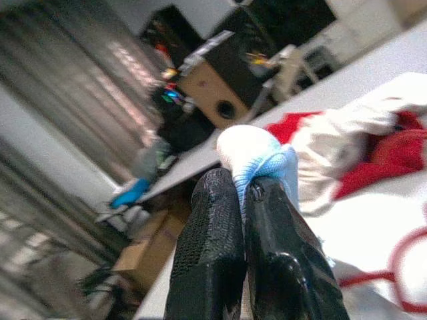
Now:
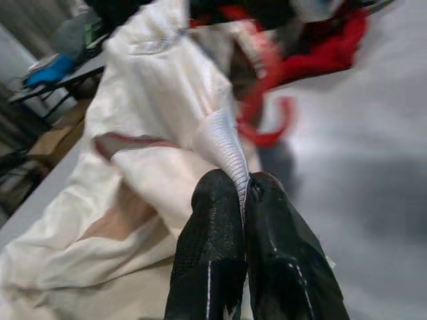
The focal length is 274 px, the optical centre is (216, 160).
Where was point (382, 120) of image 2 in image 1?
out of view
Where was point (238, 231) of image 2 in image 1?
on the gripper
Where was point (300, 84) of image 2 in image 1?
[369, 188]
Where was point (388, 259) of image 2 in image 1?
out of view
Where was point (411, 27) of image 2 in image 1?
out of view
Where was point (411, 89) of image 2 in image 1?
out of view
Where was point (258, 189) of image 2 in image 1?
on the gripper
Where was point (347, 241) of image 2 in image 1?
out of view
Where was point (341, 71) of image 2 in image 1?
[408, 173]
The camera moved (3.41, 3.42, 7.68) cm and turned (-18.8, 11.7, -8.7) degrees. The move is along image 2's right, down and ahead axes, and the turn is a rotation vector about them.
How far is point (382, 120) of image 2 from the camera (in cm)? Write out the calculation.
In image 1: out of view, so can't triangulate
Estimated depth ~ 26.7 cm
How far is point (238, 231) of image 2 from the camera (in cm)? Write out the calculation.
In image 1: it moves with the camera, so can't triangulate
Estimated depth ~ 6.6 cm
